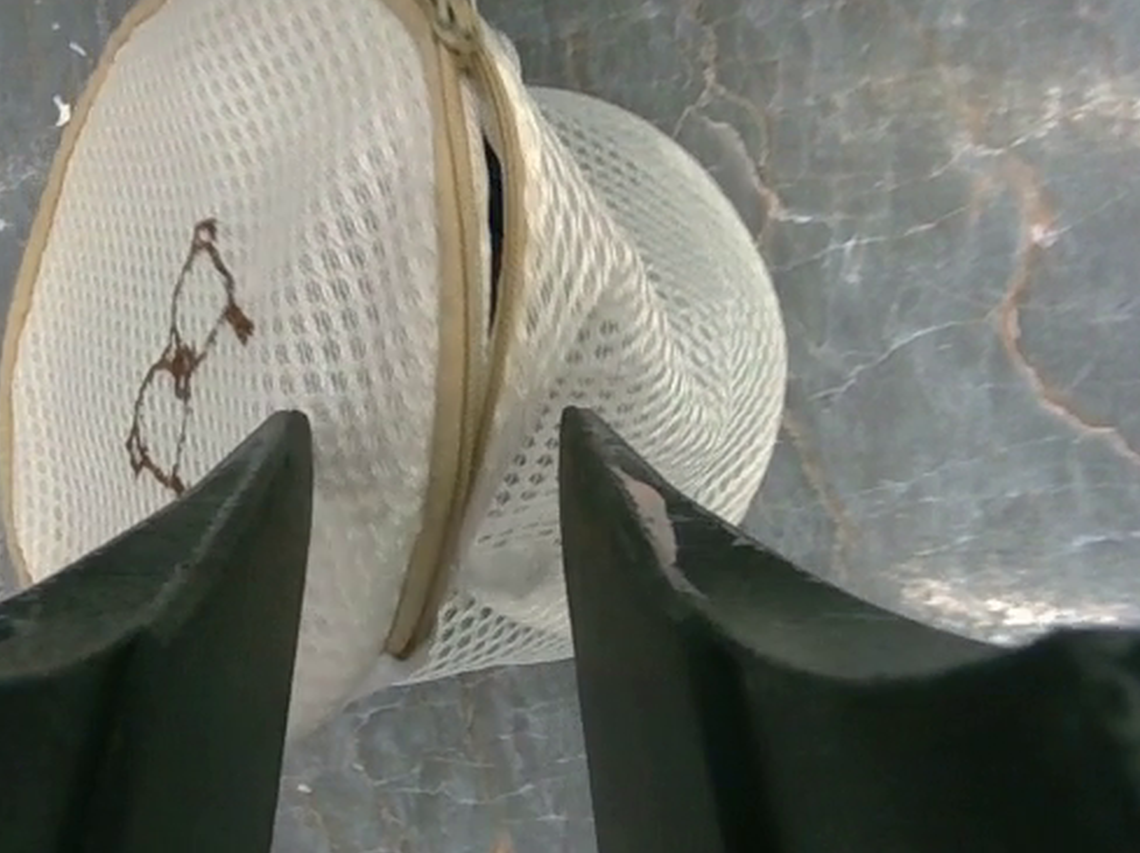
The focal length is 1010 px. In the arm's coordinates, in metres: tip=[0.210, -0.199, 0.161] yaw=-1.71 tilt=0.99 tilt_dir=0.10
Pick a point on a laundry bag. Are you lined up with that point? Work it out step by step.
Laundry bag: pixel (369, 238)
Spot straight below the gripper: (431, 431)
Gap right in the picture ≈ -0.005 m
Gap up in the picture ≈ 0.028 m
Picture right, in the arm's axes = (cos(yaw), sin(yaw)) = (cos(-1.71), sin(-1.71)) = (-0.139, -0.990)
Picture up, in the arm's axes = (-sin(yaw), cos(yaw)) = (0.990, -0.139)
Move = gap right × picture right + gap up × picture up = -0.005 × (-0.139, -0.990) + 0.028 × (0.990, -0.139) = (0.028, 0.001) m
Target = tip + move = (0.210, -0.199) + (0.028, 0.001) = (0.238, -0.198) m
Distance to move = √(0.028² + 0.001²) = 0.028 m
Lined up (within 0.02 m)? 0.028 ≥ 0.02, so no
